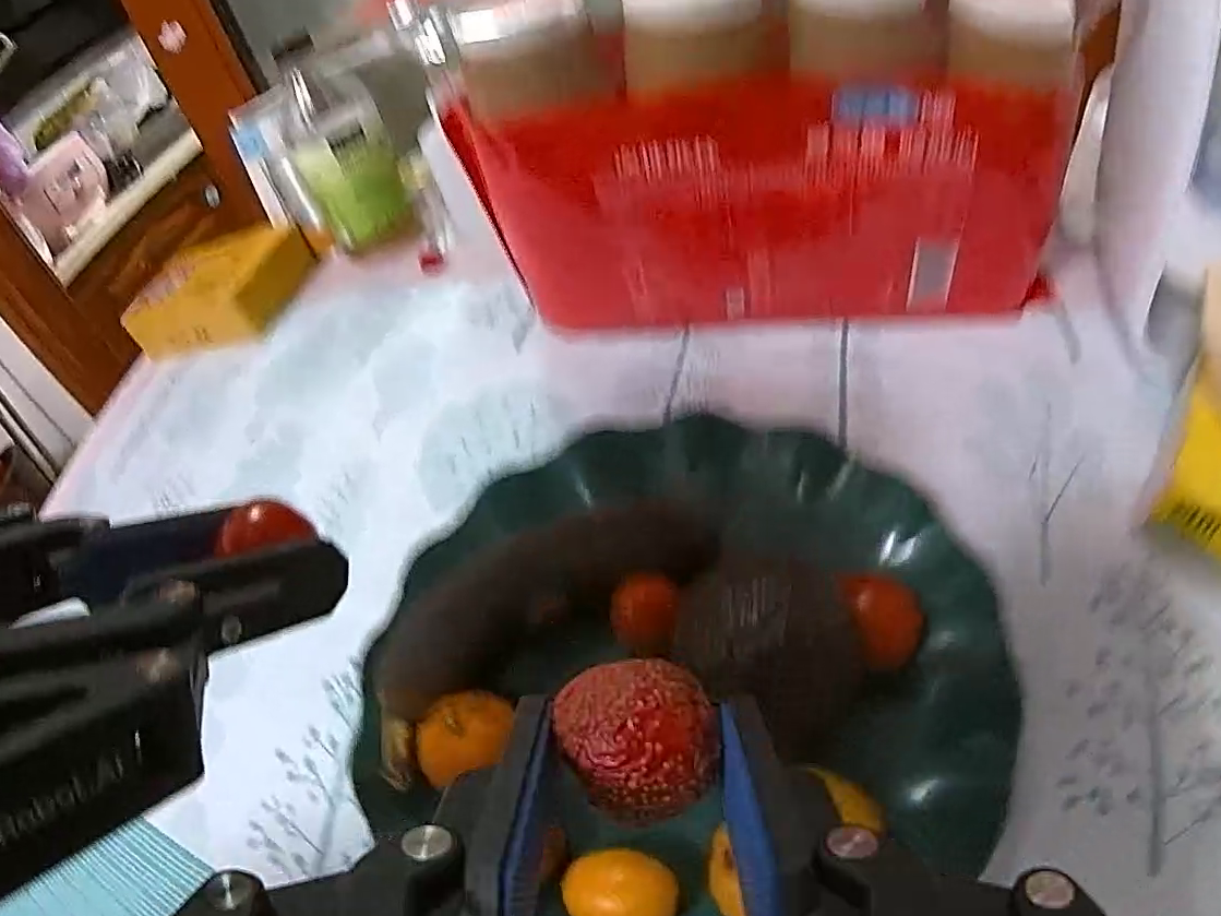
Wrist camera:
Splitting the photo down the middle, which half would be safe to throw away if the part of the green plate seen at (933, 734) is needed, right or left?
Left
To tow the cherry tomato seen at (265, 522) toward the nearer side edge of the picture, do you pull it left?
Yes
From the camera's view, to catch the bumpy red lychee before it topples sideways into the cherry tomato seen at (265, 522), put the support on its right or left side?
Left
Panning which way, left or right, would carry the green plate seen at (933, 734) out of view before it ever reaches the centre?
Left
